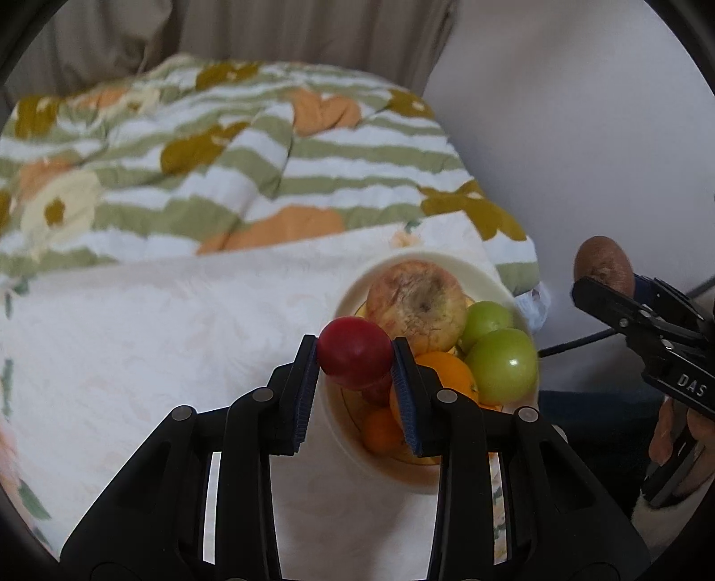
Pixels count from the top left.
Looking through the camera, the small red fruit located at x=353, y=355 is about ten centimetres away.
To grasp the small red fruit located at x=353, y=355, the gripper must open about three centimetres.
